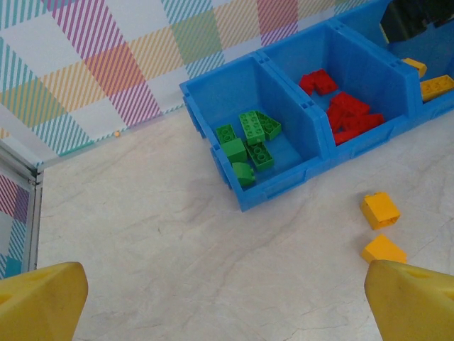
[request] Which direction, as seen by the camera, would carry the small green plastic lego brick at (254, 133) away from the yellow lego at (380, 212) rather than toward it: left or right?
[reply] left
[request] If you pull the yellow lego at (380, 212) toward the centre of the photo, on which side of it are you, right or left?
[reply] left
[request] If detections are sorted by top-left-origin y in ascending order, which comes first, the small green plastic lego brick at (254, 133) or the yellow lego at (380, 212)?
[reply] the small green plastic lego brick
